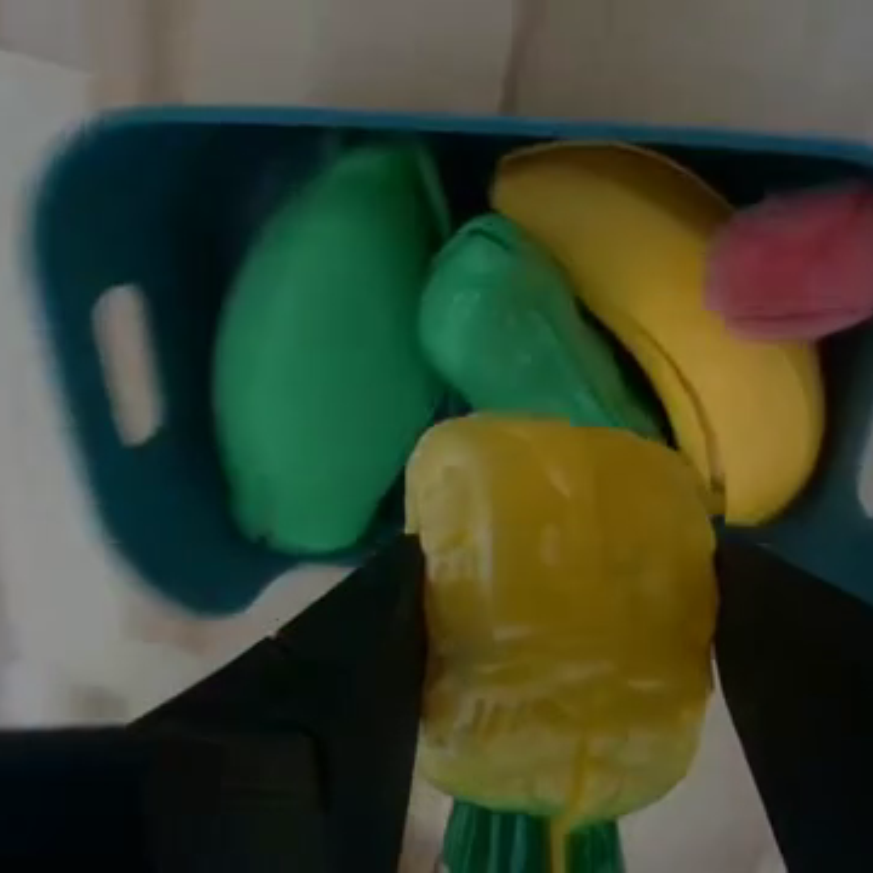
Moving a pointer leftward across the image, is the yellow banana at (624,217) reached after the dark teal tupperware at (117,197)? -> No.
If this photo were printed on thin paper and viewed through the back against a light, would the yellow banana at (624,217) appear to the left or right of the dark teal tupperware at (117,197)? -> Left.
